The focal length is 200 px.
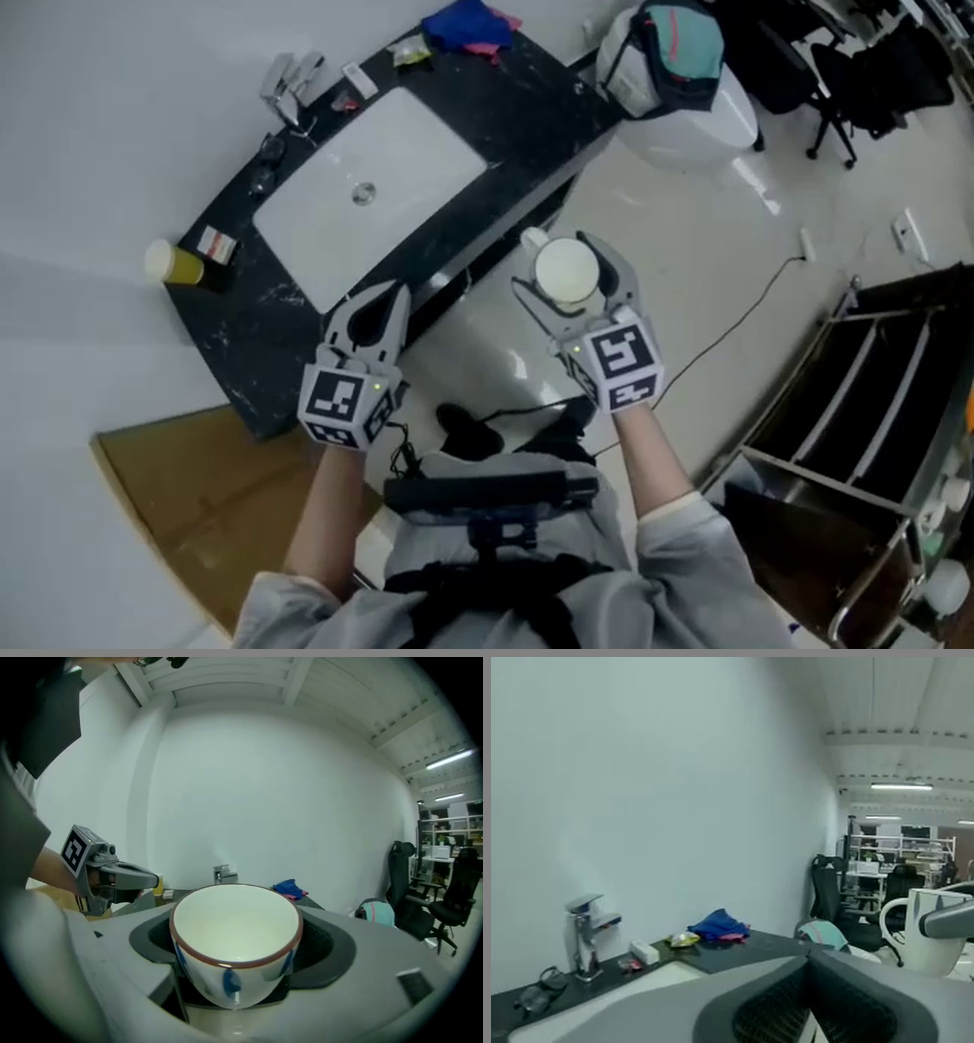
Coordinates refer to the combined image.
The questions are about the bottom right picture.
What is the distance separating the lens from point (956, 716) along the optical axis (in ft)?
3.65

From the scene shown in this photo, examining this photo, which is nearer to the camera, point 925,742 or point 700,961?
point 700,961

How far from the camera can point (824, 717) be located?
6.981 feet

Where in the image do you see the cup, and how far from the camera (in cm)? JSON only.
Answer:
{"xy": [918, 953], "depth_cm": 12.7}

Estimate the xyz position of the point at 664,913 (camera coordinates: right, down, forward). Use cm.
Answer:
(-22.4, 19.8, 65.9)

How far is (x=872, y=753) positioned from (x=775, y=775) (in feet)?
8.78

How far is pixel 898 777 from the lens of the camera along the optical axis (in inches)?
122.88

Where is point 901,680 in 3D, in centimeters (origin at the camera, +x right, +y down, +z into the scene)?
(143.9, -172.6, 113.0)

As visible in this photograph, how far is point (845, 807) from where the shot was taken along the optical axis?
415.7cm

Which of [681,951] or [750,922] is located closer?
[681,951]

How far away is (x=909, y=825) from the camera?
12.122ft

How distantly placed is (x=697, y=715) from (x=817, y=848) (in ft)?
7.35

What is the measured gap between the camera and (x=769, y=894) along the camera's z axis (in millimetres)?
1307

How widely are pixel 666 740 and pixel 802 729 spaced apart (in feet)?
5.36

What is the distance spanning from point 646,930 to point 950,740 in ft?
11.92

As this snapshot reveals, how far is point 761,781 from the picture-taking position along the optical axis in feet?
3.76

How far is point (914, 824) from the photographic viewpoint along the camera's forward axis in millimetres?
3611

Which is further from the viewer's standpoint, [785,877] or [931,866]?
[931,866]
